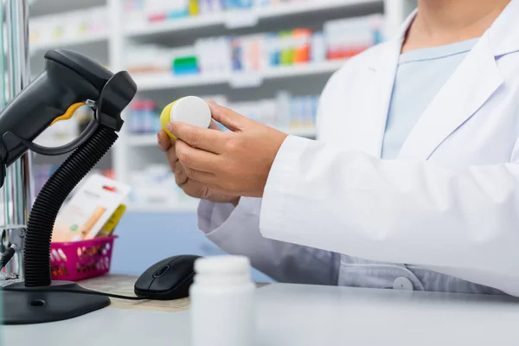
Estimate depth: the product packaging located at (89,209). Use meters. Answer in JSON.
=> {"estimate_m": 1.254}
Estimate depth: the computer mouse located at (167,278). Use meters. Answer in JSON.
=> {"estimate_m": 1.067}
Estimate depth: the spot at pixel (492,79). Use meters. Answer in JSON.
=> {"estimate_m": 1.200}
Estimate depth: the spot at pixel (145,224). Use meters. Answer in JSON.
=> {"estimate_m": 1.754}
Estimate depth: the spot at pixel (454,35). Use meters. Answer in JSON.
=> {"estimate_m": 1.349}
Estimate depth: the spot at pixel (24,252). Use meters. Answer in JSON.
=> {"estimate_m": 1.009}
